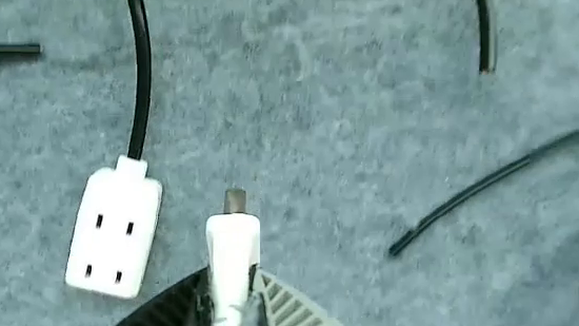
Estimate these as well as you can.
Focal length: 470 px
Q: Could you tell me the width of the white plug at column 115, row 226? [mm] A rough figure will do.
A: 30 millimetres
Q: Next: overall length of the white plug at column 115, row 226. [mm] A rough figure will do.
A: 54 millimetres
